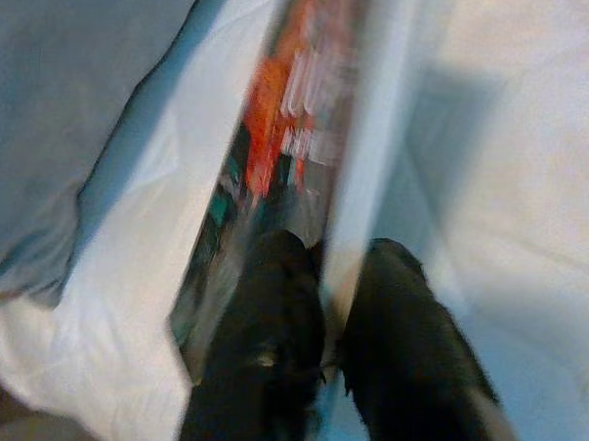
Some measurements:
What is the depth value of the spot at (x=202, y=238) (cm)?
Approx. 19.6 centimeters
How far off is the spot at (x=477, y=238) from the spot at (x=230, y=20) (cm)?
Approx. 22.8 centimeters
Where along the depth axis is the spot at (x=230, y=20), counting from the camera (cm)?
Approx. 28.1 centimeters
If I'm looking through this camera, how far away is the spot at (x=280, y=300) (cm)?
Approx. 6.3 centimeters
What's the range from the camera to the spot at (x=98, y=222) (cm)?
Approx. 27.1 centimeters
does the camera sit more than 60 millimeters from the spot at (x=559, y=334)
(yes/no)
Yes
